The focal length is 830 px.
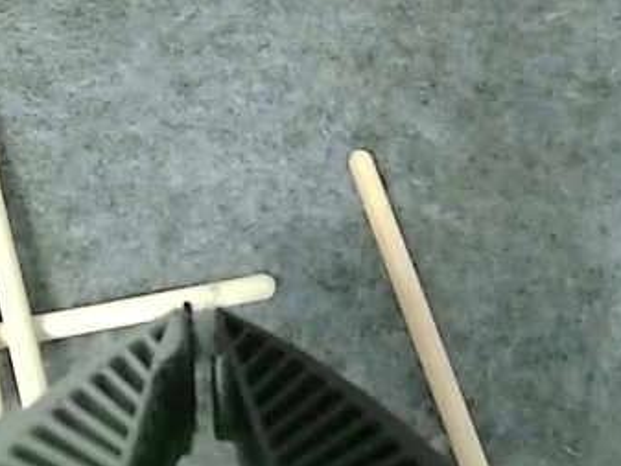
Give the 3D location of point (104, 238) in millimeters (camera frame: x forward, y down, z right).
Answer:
(185, 1, -46)

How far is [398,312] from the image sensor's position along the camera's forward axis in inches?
7.27

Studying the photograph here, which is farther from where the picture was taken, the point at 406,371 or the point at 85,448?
the point at 406,371

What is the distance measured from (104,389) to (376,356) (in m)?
0.082

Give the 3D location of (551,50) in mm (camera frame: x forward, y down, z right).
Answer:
(203, -44, 58)

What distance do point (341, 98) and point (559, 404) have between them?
0.275 feet

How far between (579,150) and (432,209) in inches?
1.51

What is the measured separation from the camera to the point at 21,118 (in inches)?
7.51

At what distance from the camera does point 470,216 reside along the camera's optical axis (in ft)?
0.629

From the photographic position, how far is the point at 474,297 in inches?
7.37

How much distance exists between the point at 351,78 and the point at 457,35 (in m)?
0.029

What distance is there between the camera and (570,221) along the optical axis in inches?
7.60

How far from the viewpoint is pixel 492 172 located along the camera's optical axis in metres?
0.195

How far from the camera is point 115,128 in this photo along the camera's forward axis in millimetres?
191

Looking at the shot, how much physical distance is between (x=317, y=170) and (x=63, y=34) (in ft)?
0.228

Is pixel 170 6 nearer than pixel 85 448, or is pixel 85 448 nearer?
pixel 85 448

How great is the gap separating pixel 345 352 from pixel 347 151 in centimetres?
4.6

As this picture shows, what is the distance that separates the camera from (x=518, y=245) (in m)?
0.191

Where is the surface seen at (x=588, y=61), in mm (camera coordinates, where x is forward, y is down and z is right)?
(203, -42, 67)

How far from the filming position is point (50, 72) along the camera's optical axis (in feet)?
0.636
